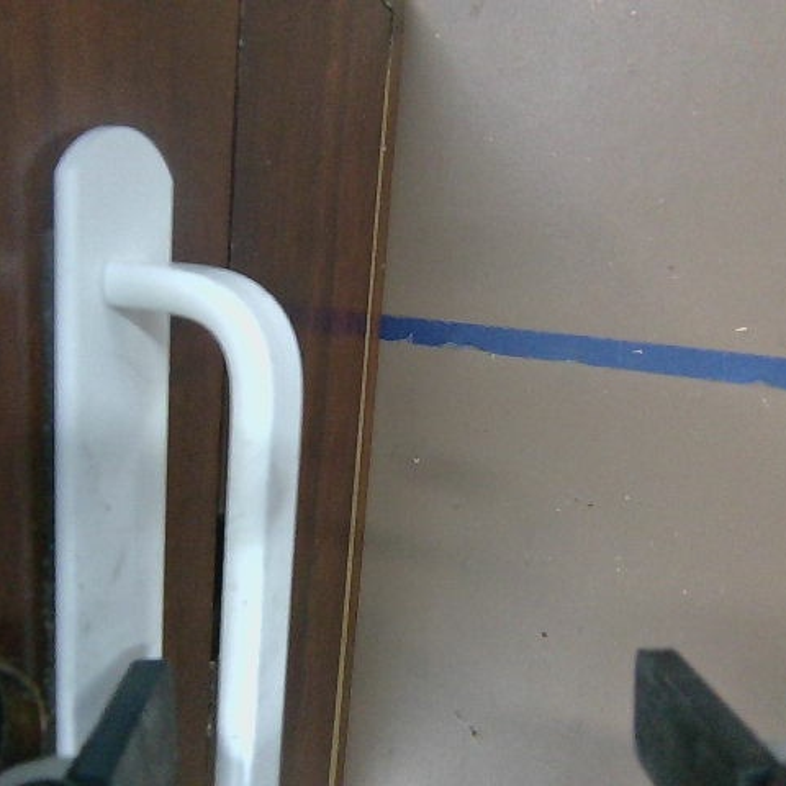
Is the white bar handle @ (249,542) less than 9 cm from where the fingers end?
yes
